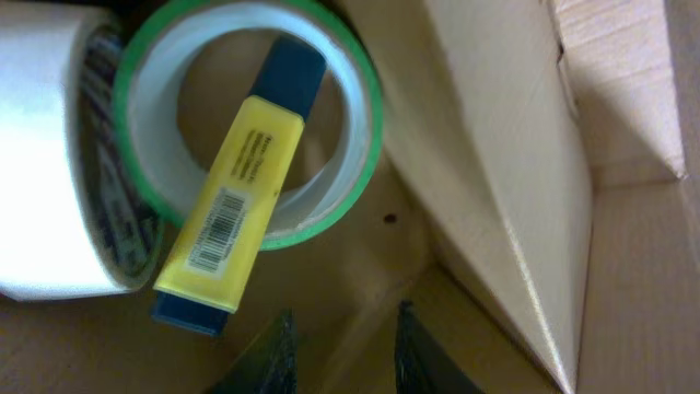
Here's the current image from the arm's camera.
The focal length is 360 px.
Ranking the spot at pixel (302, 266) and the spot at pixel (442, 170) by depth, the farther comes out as the spot at pixel (302, 266).
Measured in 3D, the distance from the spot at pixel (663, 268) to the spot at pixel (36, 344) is two hundred thirty millimetres.
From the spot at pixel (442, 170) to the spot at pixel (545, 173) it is forty-two millimetres.
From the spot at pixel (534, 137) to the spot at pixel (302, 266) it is one hundred twenty-eight millimetres.
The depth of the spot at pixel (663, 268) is one hundred forty-nine millimetres.
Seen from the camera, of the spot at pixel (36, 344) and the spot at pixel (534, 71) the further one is the spot at pixel (534, 71).
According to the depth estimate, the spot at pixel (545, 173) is one hundred thirty-two millimetres from the camera.
